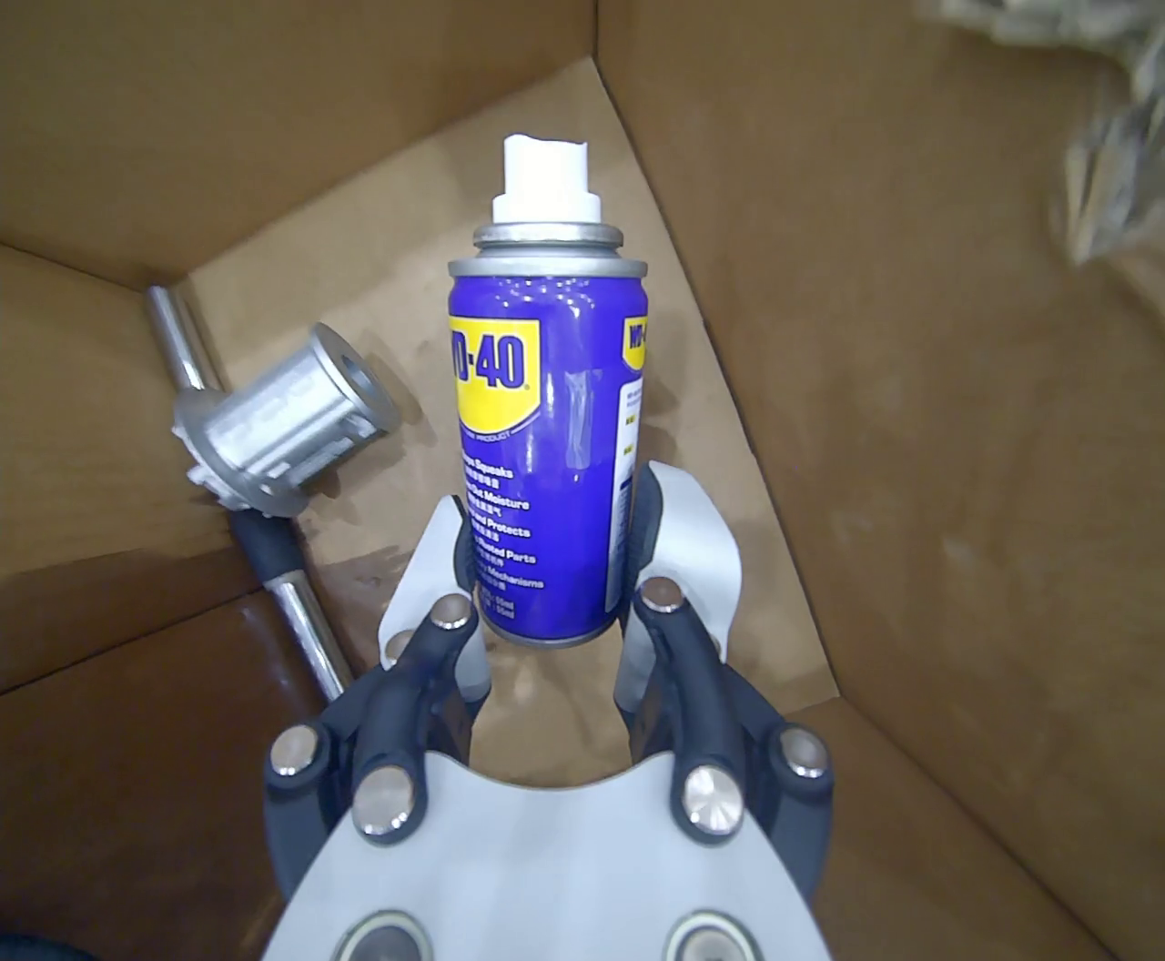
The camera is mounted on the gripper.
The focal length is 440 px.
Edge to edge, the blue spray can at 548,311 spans 0.04 m.
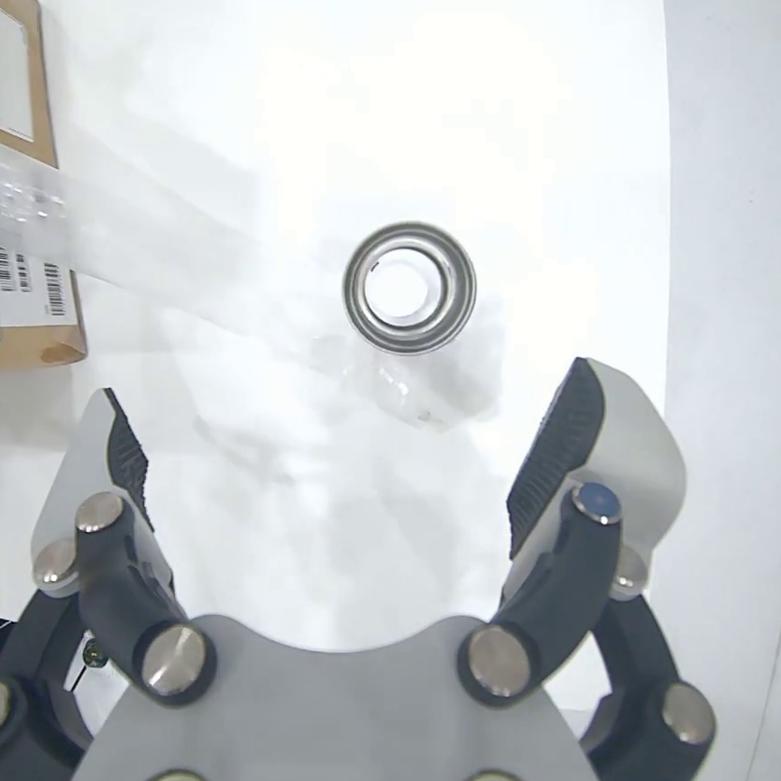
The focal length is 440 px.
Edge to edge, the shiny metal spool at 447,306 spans 0.04 m.
